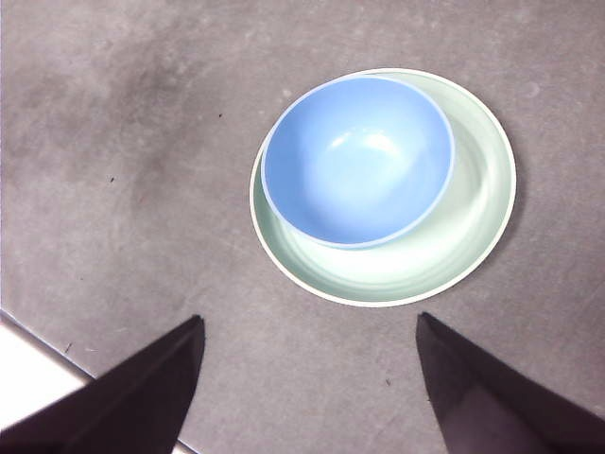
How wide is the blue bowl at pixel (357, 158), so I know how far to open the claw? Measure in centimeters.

13.8 cm

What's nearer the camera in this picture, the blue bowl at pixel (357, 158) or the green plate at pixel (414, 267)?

The green plate

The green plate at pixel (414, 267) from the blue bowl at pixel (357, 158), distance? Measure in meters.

0.109 m

